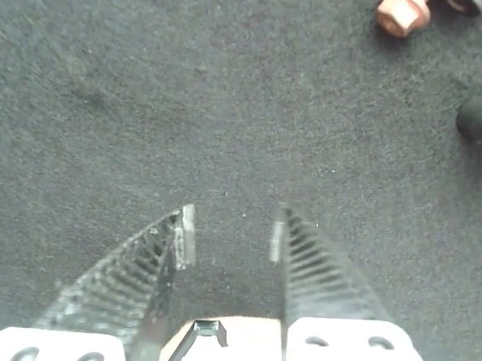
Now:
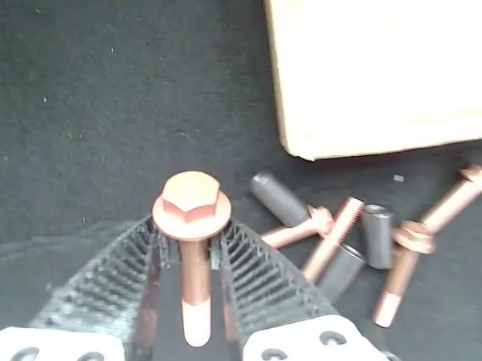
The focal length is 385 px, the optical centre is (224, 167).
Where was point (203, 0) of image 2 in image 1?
out of view
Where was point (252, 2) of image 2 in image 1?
out of view
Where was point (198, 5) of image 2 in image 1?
out of view
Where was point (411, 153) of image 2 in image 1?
out of view
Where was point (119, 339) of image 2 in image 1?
on the gripper
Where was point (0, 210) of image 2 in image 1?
out of view
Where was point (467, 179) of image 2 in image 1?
out of view
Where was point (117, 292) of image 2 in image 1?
on the gripper
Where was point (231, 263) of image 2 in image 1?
on the gripper
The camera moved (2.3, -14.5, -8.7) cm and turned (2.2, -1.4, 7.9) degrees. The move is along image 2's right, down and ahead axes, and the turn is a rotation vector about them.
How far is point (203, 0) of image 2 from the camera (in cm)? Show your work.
Same point in image 1: out of view, so can't triangulate
Estimated depth ≈ 19.7 cm
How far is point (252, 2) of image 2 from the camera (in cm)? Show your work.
Same point in image 1: out of view, so can't triangulate
Estimated depth ≈ 19.8 cm
